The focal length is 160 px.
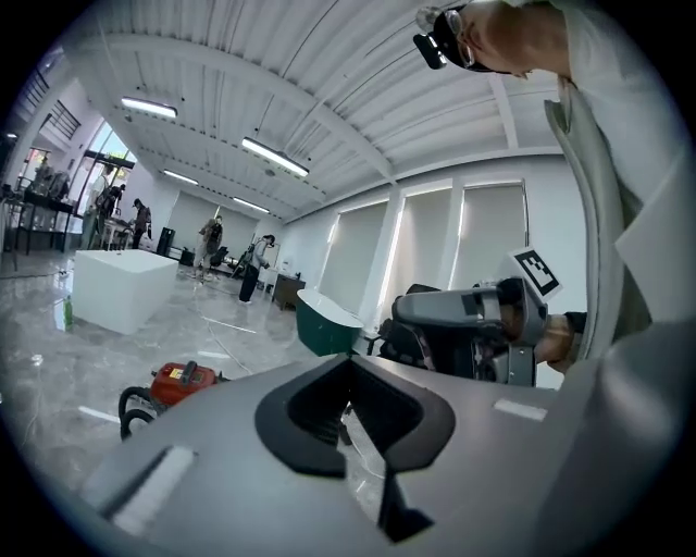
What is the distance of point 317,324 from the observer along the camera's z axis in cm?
197.0

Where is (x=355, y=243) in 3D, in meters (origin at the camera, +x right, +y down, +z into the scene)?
(0.147, -0.633, 3.158)

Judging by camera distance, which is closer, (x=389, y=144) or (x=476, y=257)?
(x=476, y=257)

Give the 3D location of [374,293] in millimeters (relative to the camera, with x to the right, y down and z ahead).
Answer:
(395, 260, 2348)

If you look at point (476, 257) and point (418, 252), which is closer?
point (476, 257)

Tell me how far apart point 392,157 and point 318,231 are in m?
2.588

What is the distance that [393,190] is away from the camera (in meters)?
2.484

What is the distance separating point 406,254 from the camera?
2247mm

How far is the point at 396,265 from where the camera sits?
232.5 centimetres

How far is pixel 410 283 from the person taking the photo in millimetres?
2113

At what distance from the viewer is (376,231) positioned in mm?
2798

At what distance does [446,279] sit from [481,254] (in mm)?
488

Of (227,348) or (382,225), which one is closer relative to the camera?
(227,348)

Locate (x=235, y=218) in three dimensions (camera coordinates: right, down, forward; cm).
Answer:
(-362.4, -185.6, 453.0)

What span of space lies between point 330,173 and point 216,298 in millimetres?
3310

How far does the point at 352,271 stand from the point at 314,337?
1.453 metres

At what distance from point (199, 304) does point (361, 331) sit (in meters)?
2.568

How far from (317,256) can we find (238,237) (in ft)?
10.008

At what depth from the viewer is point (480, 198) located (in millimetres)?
1557

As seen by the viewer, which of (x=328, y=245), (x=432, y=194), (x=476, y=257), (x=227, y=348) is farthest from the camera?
(x=328, y=245)

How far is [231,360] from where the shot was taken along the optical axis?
1.204 metres

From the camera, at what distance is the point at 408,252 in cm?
222.1

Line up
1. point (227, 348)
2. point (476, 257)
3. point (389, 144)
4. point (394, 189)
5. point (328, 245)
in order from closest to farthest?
point (227, 348) < point (476, 257) < point (389, 144) < point (394, 189) < point (328, 245)
